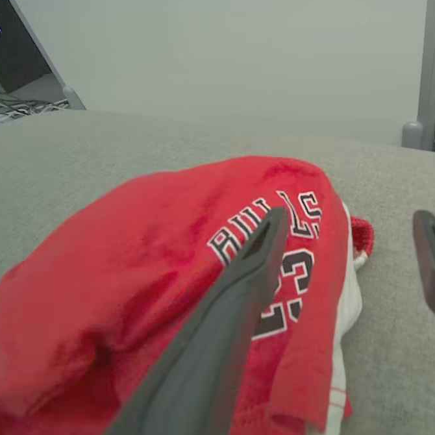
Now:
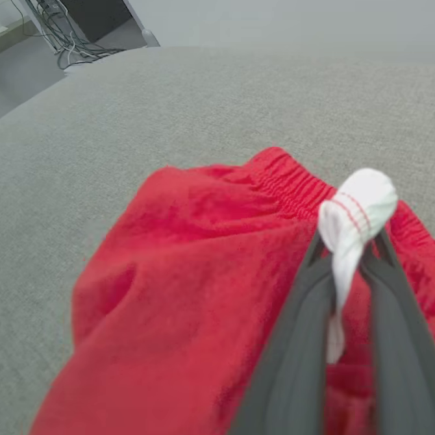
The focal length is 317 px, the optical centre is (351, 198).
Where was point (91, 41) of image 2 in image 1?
[7, 91]
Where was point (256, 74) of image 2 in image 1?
[162, 144]
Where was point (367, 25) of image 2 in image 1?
[283, 94]
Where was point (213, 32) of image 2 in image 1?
[137, 92]
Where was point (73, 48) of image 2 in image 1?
out of view
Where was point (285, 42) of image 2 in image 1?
[209, 105]
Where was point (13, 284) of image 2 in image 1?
out of view
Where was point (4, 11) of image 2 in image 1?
out of view
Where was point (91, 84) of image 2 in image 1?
out of view
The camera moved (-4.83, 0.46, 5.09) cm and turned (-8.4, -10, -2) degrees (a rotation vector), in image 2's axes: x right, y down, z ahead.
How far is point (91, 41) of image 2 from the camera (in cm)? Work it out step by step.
Same point in image 1: (7, 91)
Lens distortion: too large to triangulate
Estimated depth: about 161.8 cm
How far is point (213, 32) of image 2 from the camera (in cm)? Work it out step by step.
Same point in image 1: (137, 92)
Lens distortion: small
Without the rotation = (137, 92) rotated by (8.4, 10, 2) degrees = (204, 44)
Parallax in y = 44 - 32 = 12 px
Pixels from centre = 44 - 198 = -154 px
Depth = (focal length * move down - pixels from centre * move ahead) / parallax = (317 * 0.46 - (-154) * 5.09) / 12 = (145.82 - (-783.86)) / 12 = 929.68 / 12 = 77.5 cm
